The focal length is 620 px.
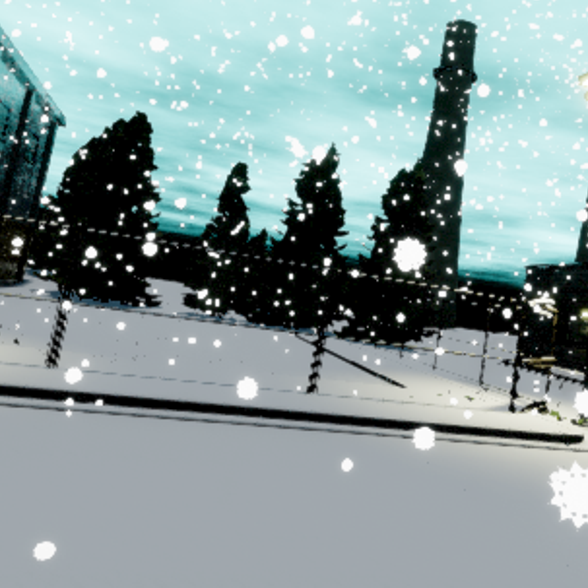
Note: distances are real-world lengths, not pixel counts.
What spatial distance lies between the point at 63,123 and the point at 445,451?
2315 inches

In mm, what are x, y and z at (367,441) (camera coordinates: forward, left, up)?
(11913, -1482, -2724)

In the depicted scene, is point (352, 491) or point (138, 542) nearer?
point (138, 542)

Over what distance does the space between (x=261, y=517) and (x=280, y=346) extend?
22.1m

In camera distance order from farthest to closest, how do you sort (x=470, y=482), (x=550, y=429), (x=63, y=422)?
(x=550, y=429) → (x=63, y=422) → (x=470, y=482)

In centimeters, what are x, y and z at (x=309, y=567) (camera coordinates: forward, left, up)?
(614, -21, -252)

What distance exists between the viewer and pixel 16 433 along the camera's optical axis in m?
9.84

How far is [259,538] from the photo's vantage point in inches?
266

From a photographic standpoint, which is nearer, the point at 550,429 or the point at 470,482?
the point at 470,482

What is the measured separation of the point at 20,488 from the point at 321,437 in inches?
215

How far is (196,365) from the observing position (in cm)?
1763

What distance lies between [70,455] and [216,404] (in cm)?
369

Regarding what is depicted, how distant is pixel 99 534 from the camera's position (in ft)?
21.4

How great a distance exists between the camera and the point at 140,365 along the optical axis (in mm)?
16270

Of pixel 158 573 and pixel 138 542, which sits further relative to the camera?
pixel 138 542

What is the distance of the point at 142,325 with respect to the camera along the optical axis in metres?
31.1

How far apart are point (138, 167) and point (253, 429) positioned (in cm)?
4215

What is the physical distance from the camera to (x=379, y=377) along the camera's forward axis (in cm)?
2167

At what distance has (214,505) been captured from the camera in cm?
762

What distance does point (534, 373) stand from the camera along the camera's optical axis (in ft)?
118

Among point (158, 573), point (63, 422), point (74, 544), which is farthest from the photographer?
point (63, 422)

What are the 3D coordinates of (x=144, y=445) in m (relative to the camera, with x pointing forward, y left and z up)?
(9.93, 2.07, -2.16)

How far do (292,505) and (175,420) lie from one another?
4527mm
